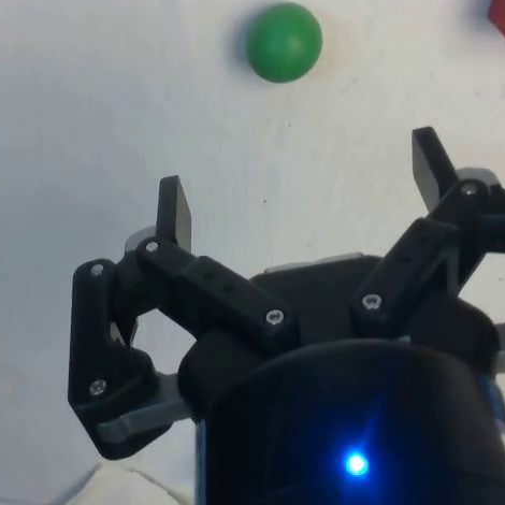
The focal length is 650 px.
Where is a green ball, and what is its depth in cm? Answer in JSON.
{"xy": [285, 37], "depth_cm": 36.1}
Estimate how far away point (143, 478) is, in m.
0.69
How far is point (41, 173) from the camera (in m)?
0.46
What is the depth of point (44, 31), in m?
0.40
